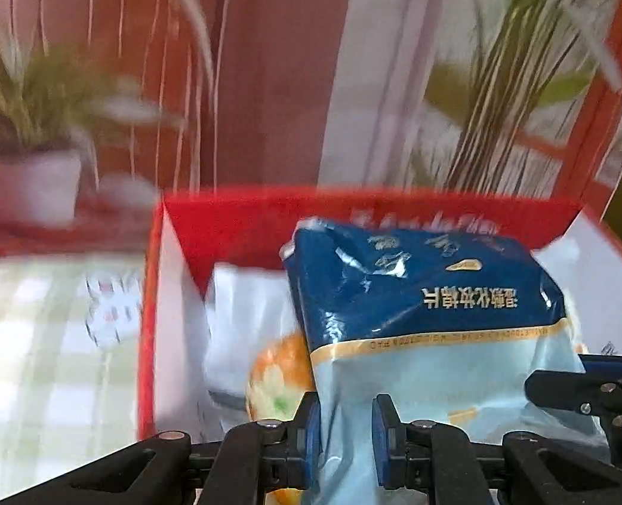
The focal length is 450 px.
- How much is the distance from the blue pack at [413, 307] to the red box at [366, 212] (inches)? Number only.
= 4.3
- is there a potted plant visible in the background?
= Yes, there's one in a pale pot on the left.
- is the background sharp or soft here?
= soft, a bit blurry
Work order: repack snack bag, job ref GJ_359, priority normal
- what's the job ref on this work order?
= The job ref is GJ_359.
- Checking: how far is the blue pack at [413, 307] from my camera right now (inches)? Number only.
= 6.4
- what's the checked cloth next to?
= the red box, on its left side
